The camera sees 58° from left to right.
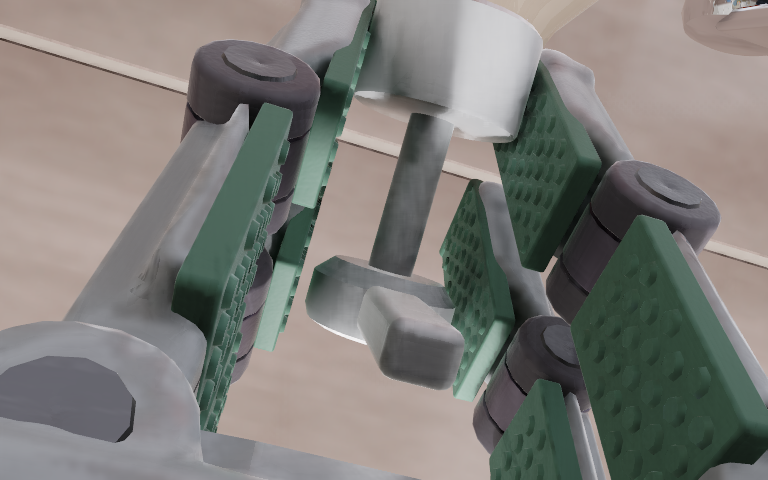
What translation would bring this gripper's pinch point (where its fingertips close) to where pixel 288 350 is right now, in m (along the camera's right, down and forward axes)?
(-0.050, 0.063, 0.197)

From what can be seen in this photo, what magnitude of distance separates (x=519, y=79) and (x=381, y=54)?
2.3 cm

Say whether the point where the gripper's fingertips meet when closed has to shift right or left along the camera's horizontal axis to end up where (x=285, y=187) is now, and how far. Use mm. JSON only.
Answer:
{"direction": "left", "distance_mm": 18}

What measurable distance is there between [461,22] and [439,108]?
1.3cm

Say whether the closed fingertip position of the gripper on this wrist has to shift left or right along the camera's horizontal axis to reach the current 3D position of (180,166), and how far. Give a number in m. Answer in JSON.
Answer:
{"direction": "left", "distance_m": 0.026}

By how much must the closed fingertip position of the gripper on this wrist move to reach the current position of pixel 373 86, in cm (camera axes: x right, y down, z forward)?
(-0.7, -1.3, -1.6)

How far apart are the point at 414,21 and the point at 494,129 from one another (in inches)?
0.85

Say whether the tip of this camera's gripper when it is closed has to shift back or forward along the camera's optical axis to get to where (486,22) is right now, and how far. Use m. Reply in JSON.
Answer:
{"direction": "back", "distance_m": 0.021}

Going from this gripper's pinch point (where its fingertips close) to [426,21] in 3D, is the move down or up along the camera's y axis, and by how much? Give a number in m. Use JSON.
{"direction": "up", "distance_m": 0.023}

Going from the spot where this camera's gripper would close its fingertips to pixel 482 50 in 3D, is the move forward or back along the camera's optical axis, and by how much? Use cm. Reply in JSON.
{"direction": "back", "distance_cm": 2.1}

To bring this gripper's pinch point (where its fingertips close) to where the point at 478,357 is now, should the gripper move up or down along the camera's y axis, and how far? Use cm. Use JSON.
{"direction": "down", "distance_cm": 3.1}

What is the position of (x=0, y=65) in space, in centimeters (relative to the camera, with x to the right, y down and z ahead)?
(-16.6, -7.6, 30.0)

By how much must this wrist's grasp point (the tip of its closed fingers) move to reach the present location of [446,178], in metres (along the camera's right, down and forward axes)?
(0.025, -0.018, 0.201)

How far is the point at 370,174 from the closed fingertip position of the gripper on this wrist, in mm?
197

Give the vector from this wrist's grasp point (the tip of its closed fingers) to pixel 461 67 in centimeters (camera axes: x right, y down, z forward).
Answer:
(0.7, -1.5, -2.1)

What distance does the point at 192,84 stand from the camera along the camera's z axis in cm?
8.3

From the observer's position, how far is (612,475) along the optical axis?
75mm

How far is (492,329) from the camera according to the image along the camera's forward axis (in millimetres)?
112

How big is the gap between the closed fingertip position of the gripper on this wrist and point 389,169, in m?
0.198

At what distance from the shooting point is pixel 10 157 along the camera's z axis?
30.4 cm
